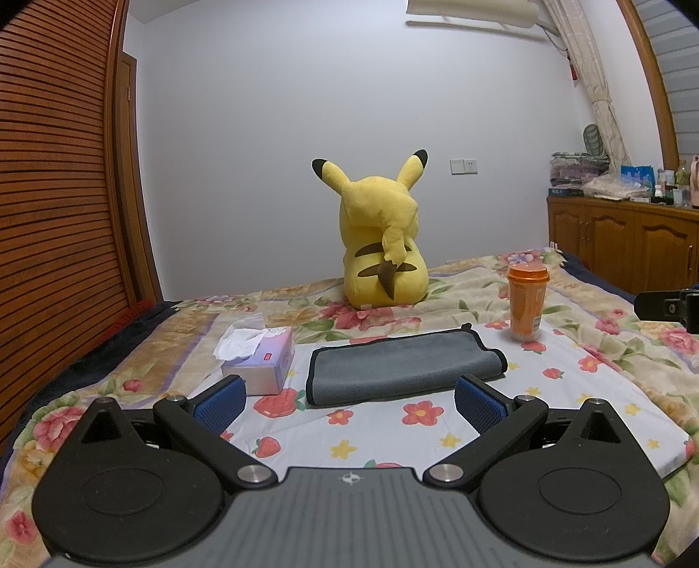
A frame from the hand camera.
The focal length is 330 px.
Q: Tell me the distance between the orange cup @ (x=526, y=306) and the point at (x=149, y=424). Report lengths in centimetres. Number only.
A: 58.4
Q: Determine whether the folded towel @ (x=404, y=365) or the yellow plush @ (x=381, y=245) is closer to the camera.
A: folded towel
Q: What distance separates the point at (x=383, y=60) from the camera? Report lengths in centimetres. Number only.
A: 153.1
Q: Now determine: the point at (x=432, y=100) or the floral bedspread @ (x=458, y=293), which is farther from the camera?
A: point at (x=432, y=100)
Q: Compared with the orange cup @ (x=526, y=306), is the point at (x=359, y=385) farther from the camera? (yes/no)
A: no
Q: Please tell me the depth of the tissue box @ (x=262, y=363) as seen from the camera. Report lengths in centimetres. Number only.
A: 47.6
